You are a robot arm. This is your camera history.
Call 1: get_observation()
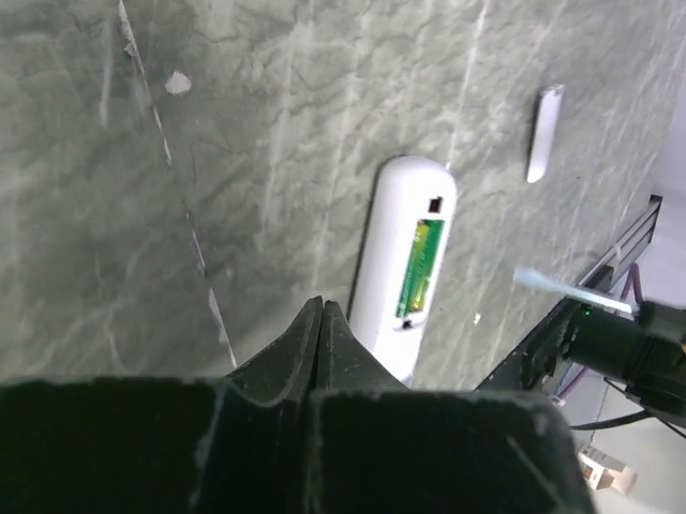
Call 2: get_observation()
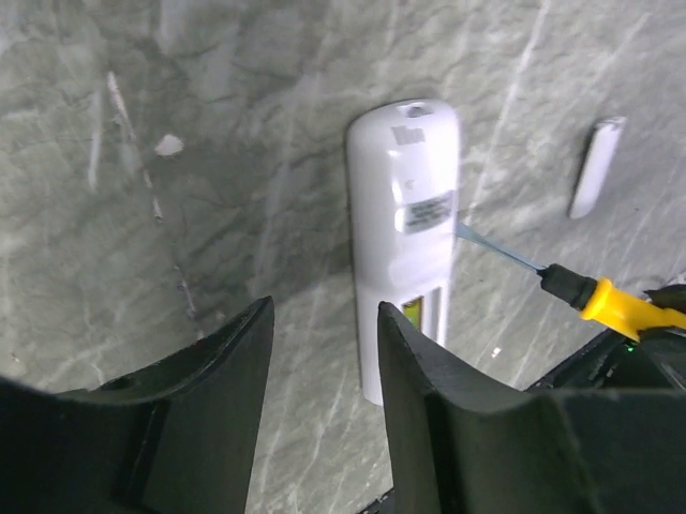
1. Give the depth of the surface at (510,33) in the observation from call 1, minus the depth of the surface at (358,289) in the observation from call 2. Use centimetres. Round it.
4
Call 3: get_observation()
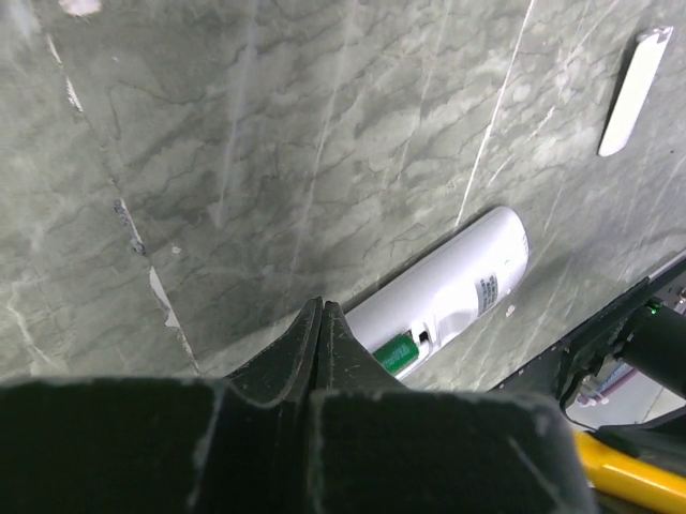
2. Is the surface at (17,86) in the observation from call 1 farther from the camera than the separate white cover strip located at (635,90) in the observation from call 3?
No.
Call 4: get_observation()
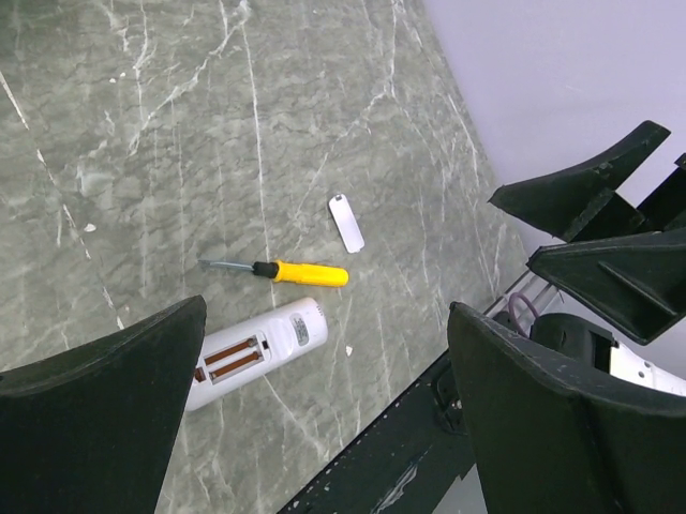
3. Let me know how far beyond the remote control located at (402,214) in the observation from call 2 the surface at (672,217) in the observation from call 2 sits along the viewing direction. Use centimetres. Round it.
21
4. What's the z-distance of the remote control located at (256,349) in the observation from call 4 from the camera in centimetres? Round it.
33
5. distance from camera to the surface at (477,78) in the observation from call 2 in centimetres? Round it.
17
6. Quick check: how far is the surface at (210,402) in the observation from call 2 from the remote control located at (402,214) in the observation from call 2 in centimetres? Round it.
9
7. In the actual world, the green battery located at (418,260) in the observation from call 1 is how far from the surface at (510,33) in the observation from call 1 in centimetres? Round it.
13
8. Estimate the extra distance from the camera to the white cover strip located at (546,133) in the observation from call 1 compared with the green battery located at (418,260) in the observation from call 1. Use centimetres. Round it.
8
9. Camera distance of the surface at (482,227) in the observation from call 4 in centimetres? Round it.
62
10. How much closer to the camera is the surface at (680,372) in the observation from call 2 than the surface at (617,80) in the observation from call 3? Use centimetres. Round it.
5
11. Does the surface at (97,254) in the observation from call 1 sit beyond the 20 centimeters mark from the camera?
No.
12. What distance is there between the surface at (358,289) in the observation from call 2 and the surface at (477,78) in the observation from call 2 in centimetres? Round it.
10
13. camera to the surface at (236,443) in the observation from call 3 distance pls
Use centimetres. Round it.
4
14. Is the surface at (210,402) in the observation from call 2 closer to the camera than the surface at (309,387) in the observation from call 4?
Yes.
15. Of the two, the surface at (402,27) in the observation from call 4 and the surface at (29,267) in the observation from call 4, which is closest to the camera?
surface at (29,267) in the observation from call 4
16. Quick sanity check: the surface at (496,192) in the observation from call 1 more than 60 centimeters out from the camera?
No.
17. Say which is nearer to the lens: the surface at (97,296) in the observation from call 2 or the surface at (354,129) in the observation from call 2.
surface at (97,296) in the observation from call 2
